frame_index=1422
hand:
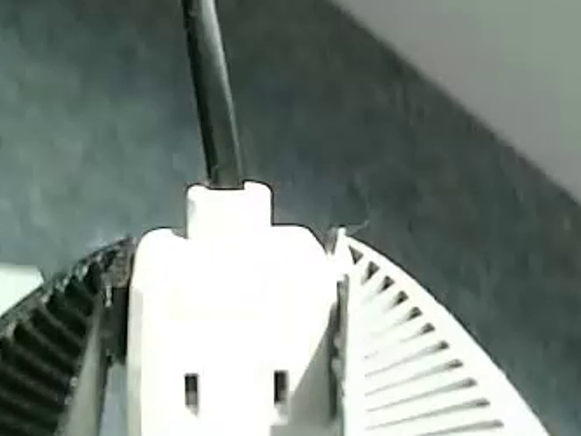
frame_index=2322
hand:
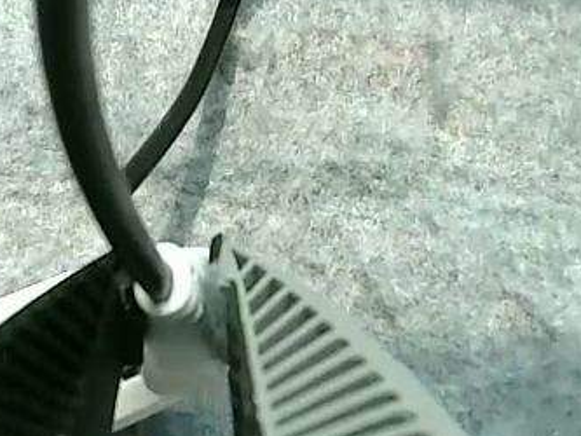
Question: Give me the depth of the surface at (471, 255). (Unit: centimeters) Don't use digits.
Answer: nineteen centimetres

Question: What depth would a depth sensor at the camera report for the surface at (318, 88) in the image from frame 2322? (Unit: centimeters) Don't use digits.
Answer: nineteen centimetres

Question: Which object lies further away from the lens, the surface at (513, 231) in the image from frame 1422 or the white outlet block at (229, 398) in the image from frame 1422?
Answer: the surface at (513, 231) in the image from frame 1422

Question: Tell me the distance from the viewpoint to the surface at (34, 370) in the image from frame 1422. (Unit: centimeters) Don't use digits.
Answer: ten centimetres

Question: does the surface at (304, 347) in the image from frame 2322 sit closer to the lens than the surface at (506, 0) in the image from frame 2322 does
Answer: yes

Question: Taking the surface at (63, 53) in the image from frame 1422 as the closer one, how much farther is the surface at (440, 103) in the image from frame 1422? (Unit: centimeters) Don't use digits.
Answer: eight centimetres

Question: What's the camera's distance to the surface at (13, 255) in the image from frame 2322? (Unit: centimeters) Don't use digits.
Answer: sixteen centimetres

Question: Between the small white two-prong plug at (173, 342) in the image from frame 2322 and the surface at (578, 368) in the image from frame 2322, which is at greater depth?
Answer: the surface at (578, 368) in the image from frame 2322

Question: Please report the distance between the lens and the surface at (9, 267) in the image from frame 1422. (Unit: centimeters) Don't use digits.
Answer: twenty-seven centimetres

